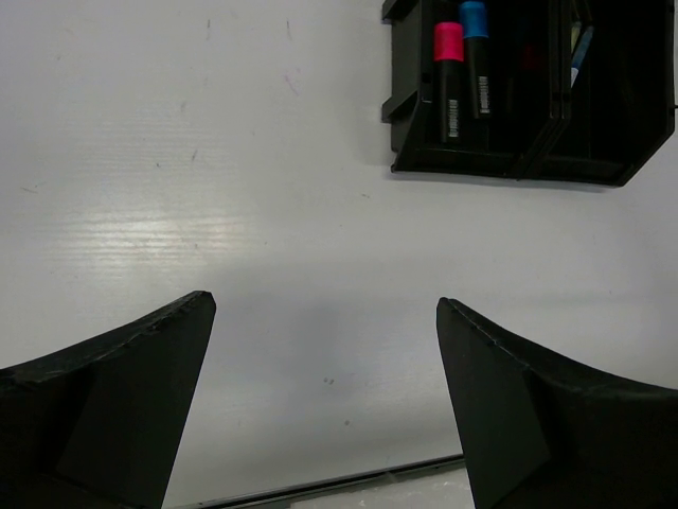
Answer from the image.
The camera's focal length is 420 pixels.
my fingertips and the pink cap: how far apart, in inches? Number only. 13
